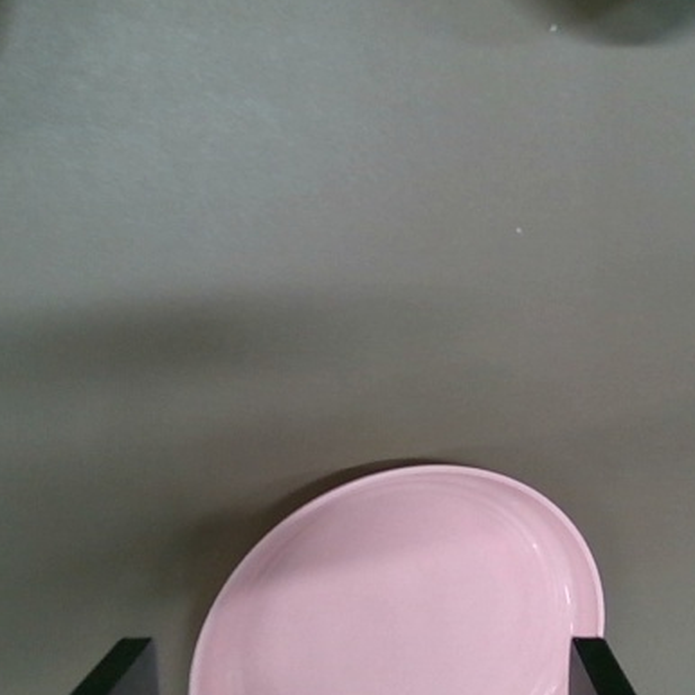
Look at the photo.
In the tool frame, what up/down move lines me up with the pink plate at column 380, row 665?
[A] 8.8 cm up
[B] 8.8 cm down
B
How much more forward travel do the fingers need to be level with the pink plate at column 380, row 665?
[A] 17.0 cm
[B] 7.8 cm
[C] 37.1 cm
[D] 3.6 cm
A
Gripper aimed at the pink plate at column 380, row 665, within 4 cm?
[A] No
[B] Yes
A
